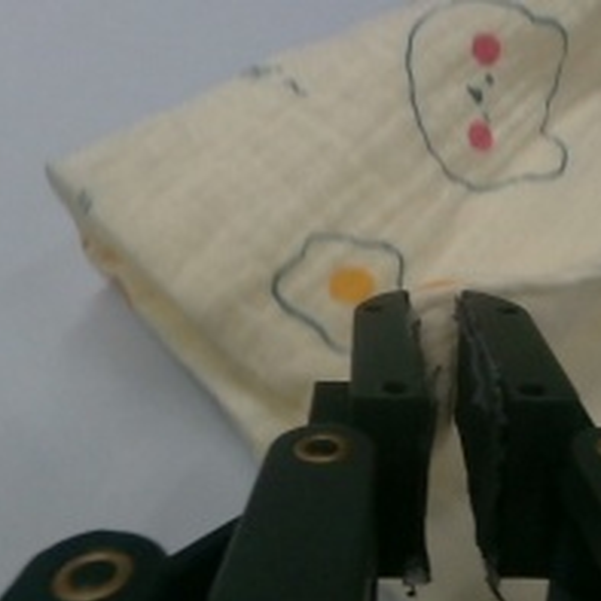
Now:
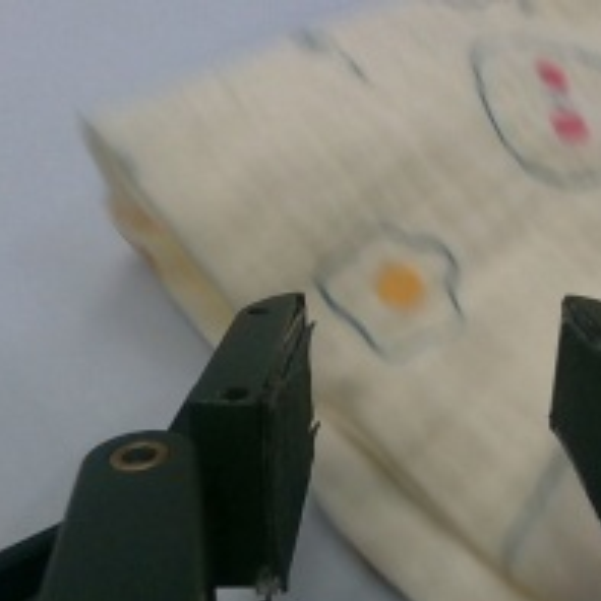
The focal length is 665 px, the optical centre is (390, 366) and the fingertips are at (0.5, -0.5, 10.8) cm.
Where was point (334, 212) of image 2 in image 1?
[282, 225]
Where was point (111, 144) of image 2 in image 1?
[71, 179]
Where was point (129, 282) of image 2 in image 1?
[102, 310]
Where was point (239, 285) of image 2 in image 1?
[197, 302]
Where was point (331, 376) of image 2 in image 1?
[290, 373]
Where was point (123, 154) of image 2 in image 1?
[83, 186]
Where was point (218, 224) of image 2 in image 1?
[173, 247]
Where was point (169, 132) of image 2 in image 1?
[127, 165]
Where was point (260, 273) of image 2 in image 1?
[216, 288]
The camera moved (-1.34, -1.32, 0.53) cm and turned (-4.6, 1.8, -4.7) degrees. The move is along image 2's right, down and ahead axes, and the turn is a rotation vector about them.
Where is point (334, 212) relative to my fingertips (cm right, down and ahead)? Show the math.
Same point in image 1: (282, 225)
Lens distortion: small
Corrected for the turn = (282, 225) rotated by (4.6, -1.8, 4.7) degrees = (272, 158)
Shift in x = 272 − 334 = -62 px
Pixels from centre = 272 − 390 = -118 px
Depth = (focal length × move right − pixels from centre × move ahead) ÷ shift = (665 × (-1.34) − (-118) × 0.53) ÷ (-62) = (-891.1 − (-62.54)) ÷ (-62) = -828.56 ÷ (-62) = 13.4 cm
Right of the camera = (x − centre x) × depth ÷ focal length = (334 − 390) × 13.4 ÷ 665 = -1.1 cm
Down from the camera = (y − centre y) × depth ÷ focal length = (212 − 366) × 13.4 ÷ 665 = -3.1 cm
Offset = (right, down, depth) − fingertips = (-1.1, -3.1, 13.4) − (0.5, -0.5, 10.8) = (-1.6, -2.6, 2.6) cm
Is that point where the fingertips would close? no
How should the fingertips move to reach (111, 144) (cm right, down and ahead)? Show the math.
Same point in image 1: (71, 179)
Lens distortion: small
Corrected for the turn = (71, 179) rotated by (4.6, -1.8, 4.7) degrees = (55, 89)
Shift in x = 55 − 111 = -56 px
Pixels from centre = 55 − 390 = -335 px
Depth = (focal length × move right − pixels from centre × move ahead) ÷ shift = (665 × (-1.34) − (-335) × 0.53) ÷ (-56) = (-891.1 − (-177.55)) ÷ (-56) = -713.55 ÷ (-56) = 12.7 cm
Right of the camera = (x − centre x) × depth ÷ focal length = (111 − 390) × 12.7 ÷ 665 = -5.3 cm
Down from the camera = (y − centre y) × depth ÷ focal length = (144 − 366) × 12.7 ÷ 665 = -4.2 cm
Offset = (right, down, depth) − fingertips = (-5.3, -4.2, 12.7) − (0.5, -0.5, 10.8) = (-5.8, -3.7, 1.9) cm
Is that point where the fingertips would close? no
